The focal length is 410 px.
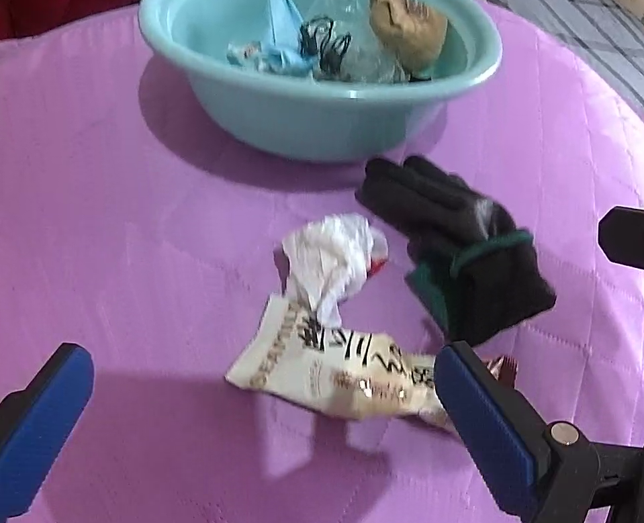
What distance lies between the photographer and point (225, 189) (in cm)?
27.4

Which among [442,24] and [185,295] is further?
[442,24]

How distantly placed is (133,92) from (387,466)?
1.133ft

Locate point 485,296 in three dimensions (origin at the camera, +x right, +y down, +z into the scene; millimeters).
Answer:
(89, 20, 212)

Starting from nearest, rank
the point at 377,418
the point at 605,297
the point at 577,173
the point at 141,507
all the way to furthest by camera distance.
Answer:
1. the point at 141,507
2. the point at 377,418
3. the point at 605,297
4. the point at 577,173

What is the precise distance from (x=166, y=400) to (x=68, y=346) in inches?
4.64

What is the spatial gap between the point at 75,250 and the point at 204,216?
3.51 inches

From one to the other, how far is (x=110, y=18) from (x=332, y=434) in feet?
1.577

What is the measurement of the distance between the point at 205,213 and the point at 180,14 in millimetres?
171

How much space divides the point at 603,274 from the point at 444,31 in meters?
0.232

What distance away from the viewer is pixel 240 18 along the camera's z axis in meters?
0.336

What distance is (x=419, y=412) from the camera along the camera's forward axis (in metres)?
0.190

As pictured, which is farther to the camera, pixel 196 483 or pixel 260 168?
pixel 260 168

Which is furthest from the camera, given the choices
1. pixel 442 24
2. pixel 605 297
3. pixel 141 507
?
pixel 442 24

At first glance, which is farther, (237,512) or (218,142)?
(218,142)

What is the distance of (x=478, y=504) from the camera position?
19.2 centimetres

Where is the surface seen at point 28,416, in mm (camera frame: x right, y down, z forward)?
(-61, 35, 68)

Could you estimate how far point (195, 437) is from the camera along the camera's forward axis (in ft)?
0.632

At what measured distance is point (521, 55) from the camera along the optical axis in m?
0.412

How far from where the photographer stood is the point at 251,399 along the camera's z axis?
208 millimetres

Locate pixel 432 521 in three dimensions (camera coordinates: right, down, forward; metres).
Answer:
(0.064, 0.139, 0.185)

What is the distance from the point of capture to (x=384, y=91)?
19.7 cm

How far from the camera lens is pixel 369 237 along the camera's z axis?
240mm
